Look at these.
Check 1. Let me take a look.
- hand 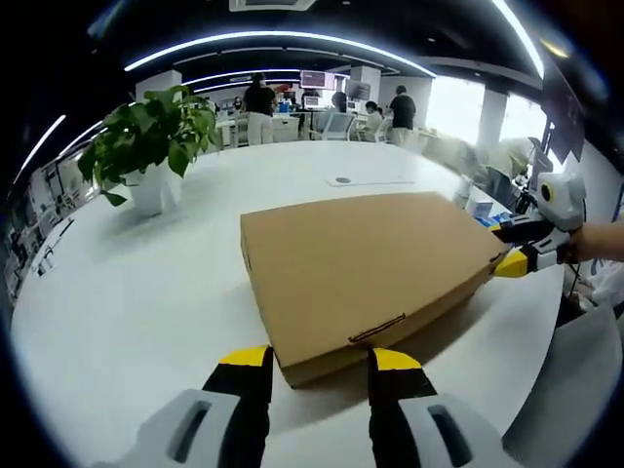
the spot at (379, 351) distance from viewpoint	102 mm
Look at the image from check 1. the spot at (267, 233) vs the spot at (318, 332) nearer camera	The spot at (318, 332)
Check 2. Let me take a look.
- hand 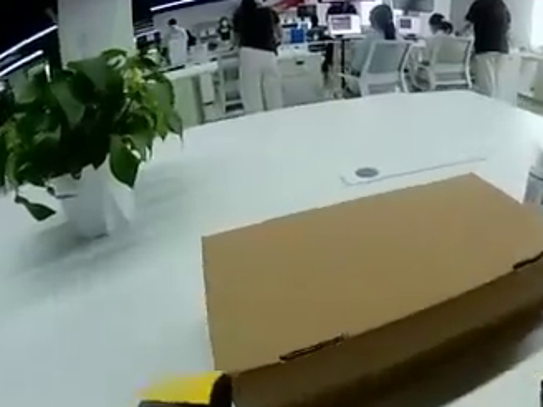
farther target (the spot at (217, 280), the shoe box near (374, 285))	The spot at (217, 280)
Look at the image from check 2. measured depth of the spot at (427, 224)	276 mm
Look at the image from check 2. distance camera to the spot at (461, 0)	4695 mm
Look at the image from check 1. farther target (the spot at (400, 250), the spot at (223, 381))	The spot at (400, 250)
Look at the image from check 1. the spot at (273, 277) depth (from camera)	133 mm
